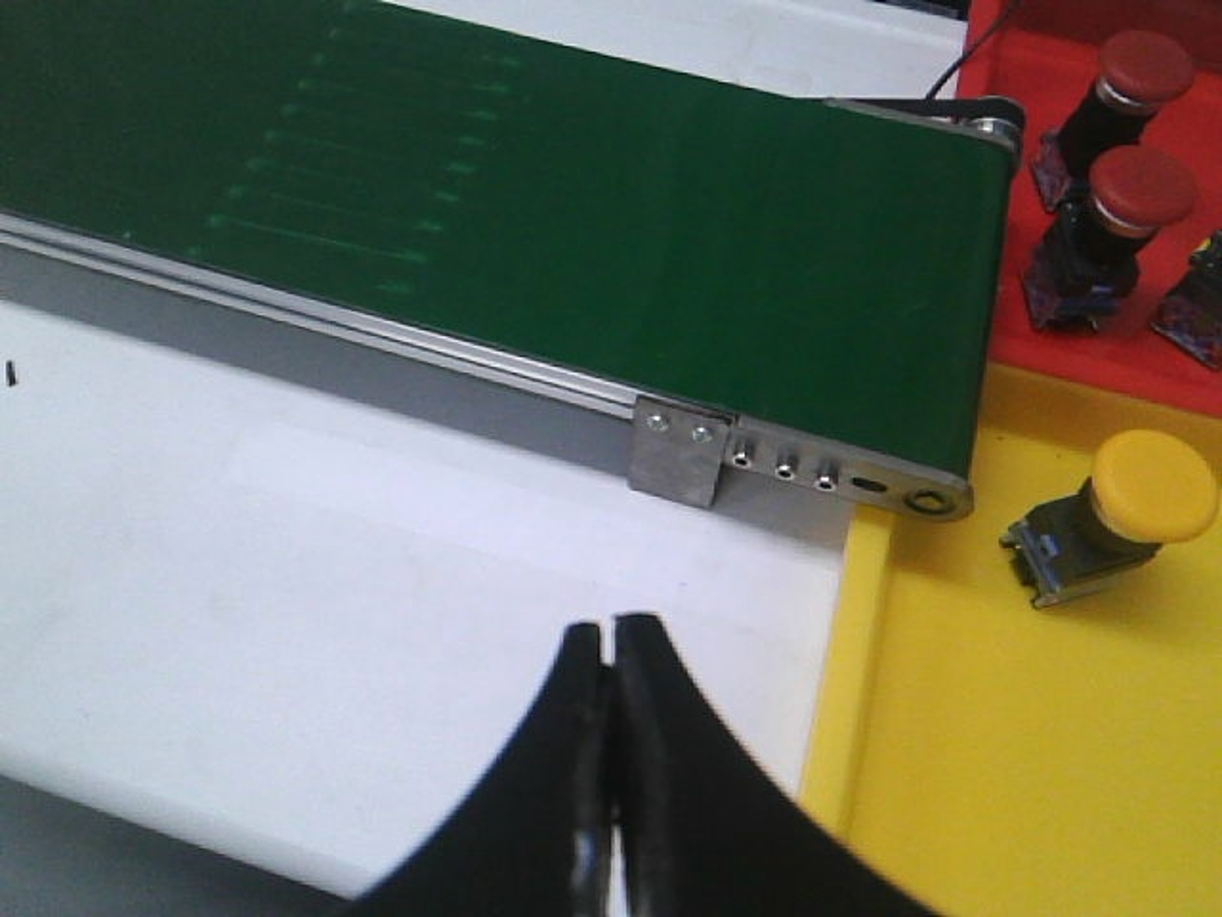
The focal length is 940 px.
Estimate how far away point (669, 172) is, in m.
0.36
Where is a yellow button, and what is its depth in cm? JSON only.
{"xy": [1152, 482], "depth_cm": 29.4}
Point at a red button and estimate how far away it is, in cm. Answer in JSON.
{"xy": [1142, 65], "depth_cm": 38.3}
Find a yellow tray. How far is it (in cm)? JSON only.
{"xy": [1016, 759], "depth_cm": 32.7}
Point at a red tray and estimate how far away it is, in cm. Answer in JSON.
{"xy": [1041, 62], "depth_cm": 49.6}
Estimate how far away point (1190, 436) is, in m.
0.37
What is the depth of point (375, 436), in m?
0.38
